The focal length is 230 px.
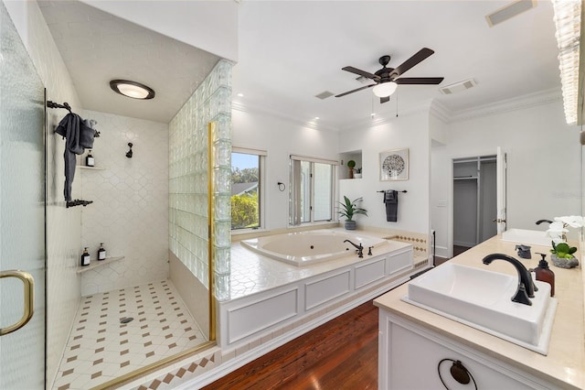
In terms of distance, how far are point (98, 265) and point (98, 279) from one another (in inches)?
13.2

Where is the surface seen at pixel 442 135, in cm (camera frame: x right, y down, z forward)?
(270, -108, 412)

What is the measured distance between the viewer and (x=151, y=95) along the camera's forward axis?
2213 millimetres

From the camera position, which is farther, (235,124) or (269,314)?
(235,124)

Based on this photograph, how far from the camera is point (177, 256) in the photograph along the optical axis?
276 centimetres

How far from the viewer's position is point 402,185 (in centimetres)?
403

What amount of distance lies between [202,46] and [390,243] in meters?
3.39

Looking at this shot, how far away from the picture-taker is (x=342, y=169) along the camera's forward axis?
5203 millimetres

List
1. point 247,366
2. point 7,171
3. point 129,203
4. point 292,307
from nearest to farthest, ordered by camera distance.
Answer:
point 7,171, point 247,366, point 292,307, point 129,203

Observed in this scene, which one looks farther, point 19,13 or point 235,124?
point 235,124

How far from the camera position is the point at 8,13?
0.92 m

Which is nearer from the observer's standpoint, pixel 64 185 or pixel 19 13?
pixel 19 13

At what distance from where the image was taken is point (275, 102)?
3668 mm

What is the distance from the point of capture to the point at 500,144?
3.69m

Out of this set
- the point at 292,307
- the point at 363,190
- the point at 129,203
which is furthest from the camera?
the point at 363,190

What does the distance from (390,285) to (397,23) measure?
2965 mm

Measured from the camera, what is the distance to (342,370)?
1.71 m

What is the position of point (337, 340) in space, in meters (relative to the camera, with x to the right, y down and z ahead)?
(0.40, 1.30, 2.05)

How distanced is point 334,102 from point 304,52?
56.2 inches

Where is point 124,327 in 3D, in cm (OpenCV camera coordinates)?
(-152, 119, 207)

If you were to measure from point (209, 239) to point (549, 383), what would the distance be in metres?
1.80

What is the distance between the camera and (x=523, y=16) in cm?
191

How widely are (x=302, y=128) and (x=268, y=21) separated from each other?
2550 millimetres
